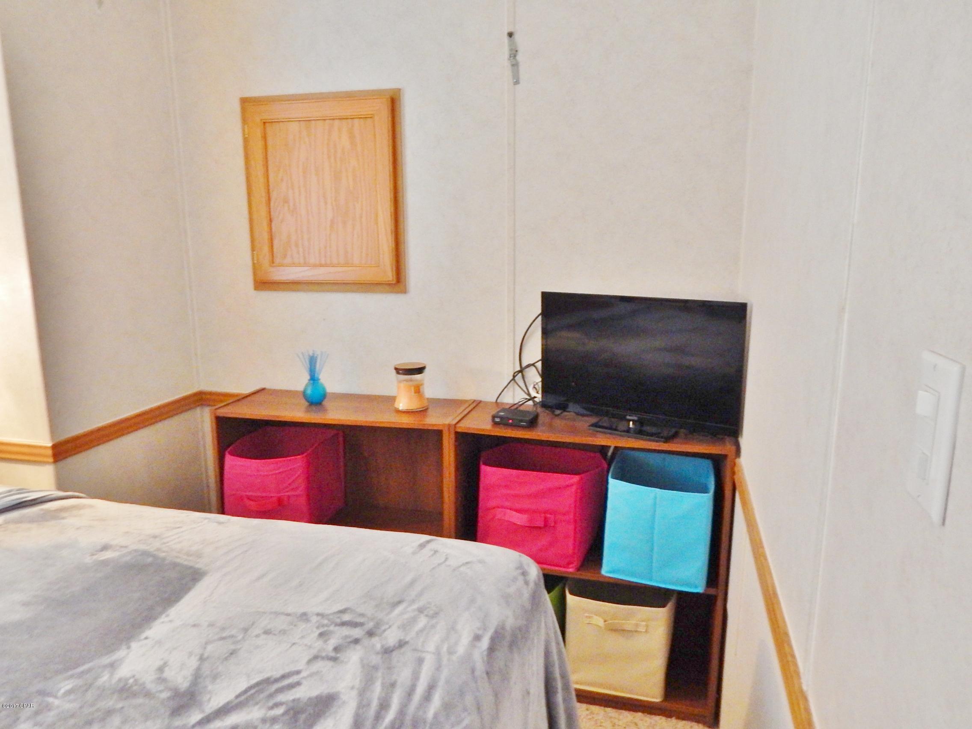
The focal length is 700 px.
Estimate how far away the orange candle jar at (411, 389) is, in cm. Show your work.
Opposite edges: (411, 362), (411, 411)
True size ≈ 14.9 cm
Size in the image = 411 - 362 = 49 px
Distance from the camera = focal length · true size / size in the image = 700 · 14.9 / 49 = 212.9 cm
